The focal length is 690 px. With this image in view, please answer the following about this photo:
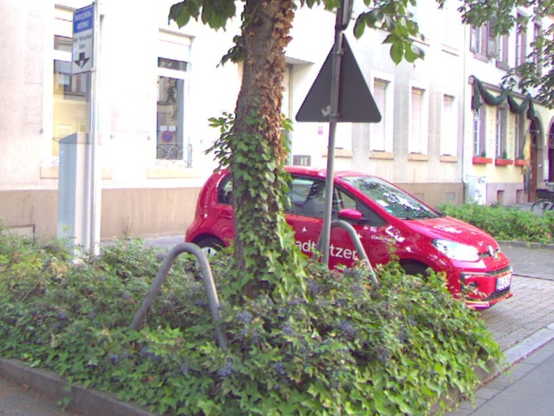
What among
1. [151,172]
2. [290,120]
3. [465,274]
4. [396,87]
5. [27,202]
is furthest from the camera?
[396,87]

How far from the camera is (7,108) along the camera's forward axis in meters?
9.48

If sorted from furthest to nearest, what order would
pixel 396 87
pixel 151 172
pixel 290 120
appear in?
pixel 396 87 → pixel 151 172 → pixel 290 120

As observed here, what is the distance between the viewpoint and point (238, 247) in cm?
472

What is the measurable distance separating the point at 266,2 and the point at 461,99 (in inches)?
832

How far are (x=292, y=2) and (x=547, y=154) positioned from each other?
104 ft

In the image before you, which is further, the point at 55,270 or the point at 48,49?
the point at 48,49

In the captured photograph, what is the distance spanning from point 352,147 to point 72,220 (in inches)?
465

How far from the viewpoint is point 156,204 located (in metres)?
12.2

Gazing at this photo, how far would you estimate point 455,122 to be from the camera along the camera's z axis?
24.7 meters

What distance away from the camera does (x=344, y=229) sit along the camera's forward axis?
24.9 feet

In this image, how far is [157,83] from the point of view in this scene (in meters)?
14.7

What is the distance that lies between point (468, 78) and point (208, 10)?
21659 millimetres

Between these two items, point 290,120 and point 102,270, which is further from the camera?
point 102,270

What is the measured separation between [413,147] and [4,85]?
14.4 m

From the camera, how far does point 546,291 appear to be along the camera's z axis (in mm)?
9435

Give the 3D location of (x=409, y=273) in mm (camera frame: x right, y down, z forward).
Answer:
(1070, 521, 6277)

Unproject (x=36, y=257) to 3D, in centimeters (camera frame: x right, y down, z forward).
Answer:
(-211, 44, 585)

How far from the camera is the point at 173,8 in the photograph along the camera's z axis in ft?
18.7

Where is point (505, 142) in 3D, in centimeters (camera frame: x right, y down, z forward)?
(857, -252, 2934)

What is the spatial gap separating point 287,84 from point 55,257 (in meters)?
3.23

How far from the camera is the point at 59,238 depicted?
21.8 ft

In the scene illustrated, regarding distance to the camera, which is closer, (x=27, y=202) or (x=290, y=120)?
(x=290, y=120)
